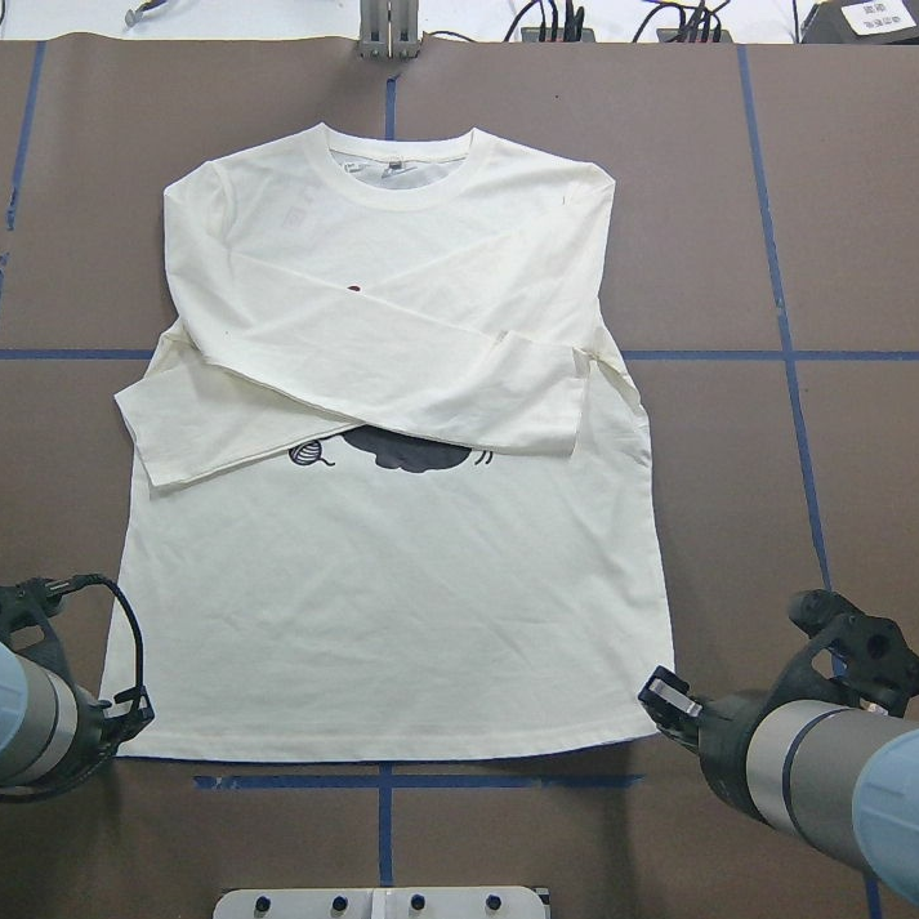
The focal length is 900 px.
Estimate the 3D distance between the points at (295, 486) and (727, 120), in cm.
63.7
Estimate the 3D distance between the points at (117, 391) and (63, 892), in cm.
44.4
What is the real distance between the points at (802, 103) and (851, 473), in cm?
44.6
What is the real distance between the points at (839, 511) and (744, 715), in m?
0.41
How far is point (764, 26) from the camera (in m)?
1.20
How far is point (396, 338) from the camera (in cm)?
90.0
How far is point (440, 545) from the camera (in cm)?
81.7
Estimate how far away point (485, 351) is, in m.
0.89
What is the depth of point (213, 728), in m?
0.77
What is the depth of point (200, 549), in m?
0.82
